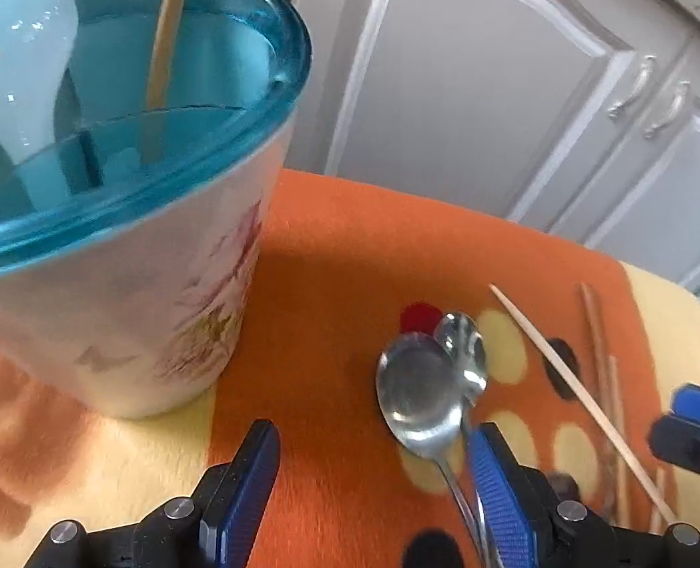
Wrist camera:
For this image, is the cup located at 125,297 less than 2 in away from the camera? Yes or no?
No.
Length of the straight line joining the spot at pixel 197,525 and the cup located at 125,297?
Around 1.9 in.
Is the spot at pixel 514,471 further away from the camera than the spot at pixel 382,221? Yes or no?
No.
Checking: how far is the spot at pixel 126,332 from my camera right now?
Around 3.1 in.
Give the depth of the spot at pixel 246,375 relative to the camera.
Around 6.4 in.
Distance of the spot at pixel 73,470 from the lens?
Around 4.8 in.
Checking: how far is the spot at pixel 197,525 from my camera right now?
Around 2.8 in.
